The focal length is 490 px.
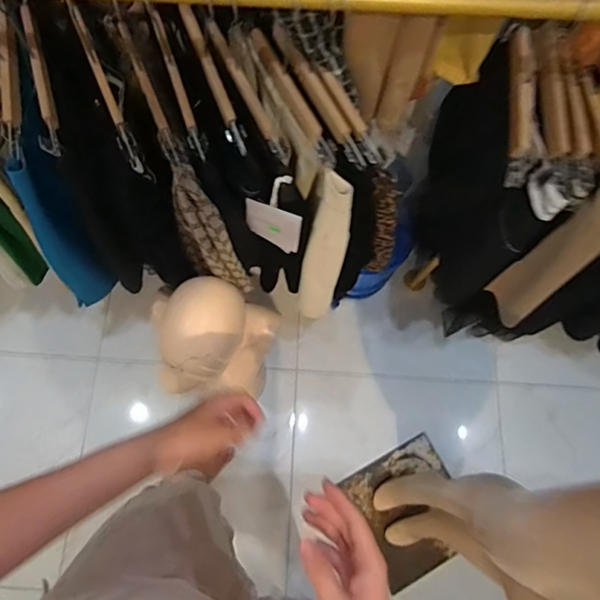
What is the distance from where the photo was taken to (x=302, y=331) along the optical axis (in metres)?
1.474

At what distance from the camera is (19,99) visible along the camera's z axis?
0.628 m

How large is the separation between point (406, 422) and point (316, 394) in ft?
0.867

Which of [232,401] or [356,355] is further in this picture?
[356,355]

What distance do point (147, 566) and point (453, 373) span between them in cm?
112.1

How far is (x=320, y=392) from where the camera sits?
1.457 meters

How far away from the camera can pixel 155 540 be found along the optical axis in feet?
1.973

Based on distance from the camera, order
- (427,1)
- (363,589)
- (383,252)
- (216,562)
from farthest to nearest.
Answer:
(383,252) → (216,562) → (427,1) → (363,589)

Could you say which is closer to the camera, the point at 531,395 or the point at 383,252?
the point at 383,252

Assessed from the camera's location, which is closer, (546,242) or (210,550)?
(210,550)

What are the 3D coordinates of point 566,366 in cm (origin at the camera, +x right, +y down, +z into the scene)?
(77.2, 18.5, 149.1)

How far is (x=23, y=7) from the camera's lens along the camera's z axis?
0.630 meters

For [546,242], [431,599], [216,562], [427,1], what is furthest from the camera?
[431,599]

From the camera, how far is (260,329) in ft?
3.407

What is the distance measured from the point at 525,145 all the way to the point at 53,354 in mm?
1360

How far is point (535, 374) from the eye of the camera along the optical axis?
148.0 cm

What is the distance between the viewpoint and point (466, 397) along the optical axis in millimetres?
1482

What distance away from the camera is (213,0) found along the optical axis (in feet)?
1.650

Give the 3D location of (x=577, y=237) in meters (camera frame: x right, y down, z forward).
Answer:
(0.394, -0.093, 0.711)

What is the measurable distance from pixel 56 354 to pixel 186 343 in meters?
0.855

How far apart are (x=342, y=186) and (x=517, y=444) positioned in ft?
3.712

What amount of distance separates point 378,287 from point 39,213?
0.929 metres

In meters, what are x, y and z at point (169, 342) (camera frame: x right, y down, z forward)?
(-0.214, 0.065, 0.797)
